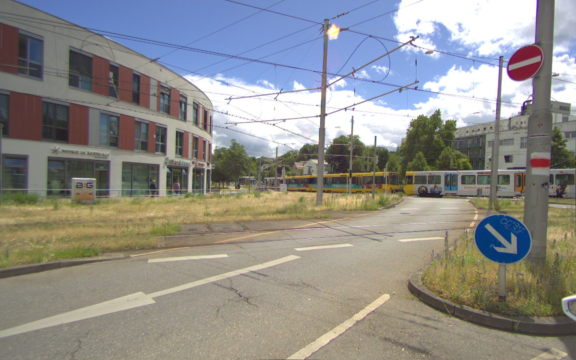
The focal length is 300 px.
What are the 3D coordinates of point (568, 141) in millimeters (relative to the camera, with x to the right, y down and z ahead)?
(51695, -7219, 54839)

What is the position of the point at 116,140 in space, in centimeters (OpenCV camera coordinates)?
(-1481, -342, 2513)

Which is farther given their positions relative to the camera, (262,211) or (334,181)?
(334,181)

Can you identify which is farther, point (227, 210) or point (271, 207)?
point (271, 207)

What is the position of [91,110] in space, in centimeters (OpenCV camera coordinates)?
(-1554, -538, 2310)

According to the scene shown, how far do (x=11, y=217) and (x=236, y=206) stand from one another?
8219mm

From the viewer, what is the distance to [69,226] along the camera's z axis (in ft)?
27.7

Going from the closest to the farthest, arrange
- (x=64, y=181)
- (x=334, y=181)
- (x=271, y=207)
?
(x=271, y=207) < (x=64, y=181) < (x=334, y=181)

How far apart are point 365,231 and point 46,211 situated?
12383 mm

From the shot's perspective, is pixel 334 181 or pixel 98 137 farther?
pixel 334 181

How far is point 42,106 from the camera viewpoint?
20429 millimetres

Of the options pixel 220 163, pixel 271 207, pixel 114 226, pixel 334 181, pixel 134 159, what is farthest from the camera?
pixel 334 181

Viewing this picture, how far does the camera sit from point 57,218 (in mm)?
10225

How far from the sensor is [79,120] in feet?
73.5

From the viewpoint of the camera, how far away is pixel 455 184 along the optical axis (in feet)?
124

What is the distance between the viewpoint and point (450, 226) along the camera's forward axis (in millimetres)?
10160

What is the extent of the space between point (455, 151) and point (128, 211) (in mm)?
75365

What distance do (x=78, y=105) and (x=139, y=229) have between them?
19.4 m

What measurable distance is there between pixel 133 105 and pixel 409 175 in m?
34.0

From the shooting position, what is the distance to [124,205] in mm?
14093

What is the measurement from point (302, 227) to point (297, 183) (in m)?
54.9

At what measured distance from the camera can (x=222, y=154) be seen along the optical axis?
2125 inches

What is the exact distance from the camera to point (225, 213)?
493 inches
